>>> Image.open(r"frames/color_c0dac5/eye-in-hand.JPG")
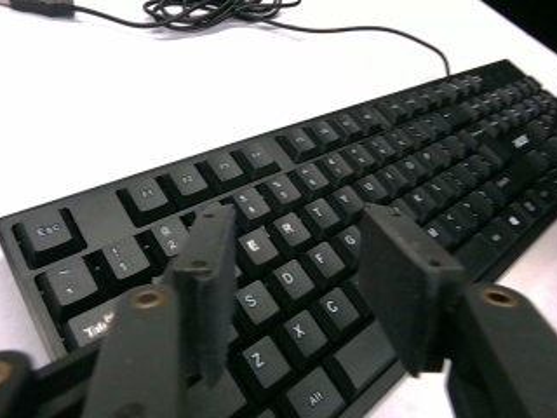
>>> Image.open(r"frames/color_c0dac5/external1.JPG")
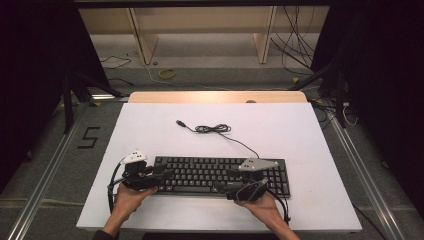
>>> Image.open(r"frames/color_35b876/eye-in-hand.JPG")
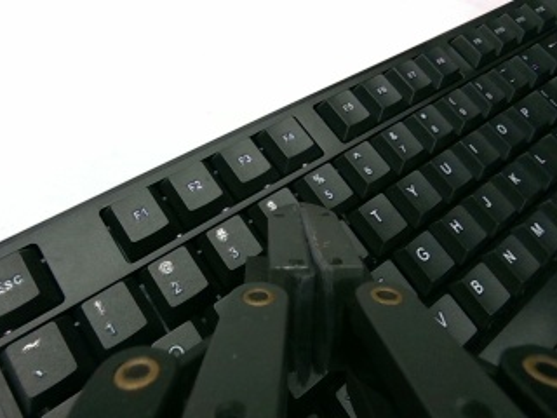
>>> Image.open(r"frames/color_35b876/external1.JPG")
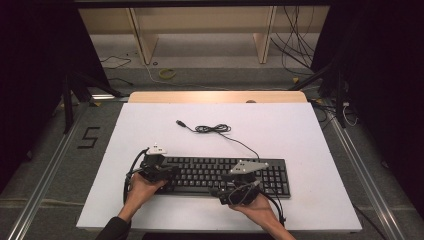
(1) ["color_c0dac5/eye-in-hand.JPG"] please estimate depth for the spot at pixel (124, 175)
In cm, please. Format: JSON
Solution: {"estimate_cm": 18.1}
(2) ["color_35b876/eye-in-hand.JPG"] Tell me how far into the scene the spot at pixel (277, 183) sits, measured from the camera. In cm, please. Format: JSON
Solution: {"estimate_cm": 12.9}
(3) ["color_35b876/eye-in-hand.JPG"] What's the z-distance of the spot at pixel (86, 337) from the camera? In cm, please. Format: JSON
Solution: {"estimate_cm": 9.8}
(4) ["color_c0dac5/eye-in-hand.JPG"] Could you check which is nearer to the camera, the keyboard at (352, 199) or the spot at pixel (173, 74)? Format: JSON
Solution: {"estimate": "keyboard at (352, 199)"}
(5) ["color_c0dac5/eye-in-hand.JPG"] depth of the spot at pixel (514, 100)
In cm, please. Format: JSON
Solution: {"estimate_cm": 31.8}
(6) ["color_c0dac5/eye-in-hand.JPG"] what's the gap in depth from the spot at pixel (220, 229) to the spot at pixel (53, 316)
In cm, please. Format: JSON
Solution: {"estimate_cm": 3.0}
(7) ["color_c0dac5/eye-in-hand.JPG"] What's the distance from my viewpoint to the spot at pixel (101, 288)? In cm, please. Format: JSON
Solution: {"estimate_cm": 12.9}
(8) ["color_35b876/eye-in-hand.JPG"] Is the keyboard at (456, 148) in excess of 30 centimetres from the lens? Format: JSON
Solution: {"estimate": false}
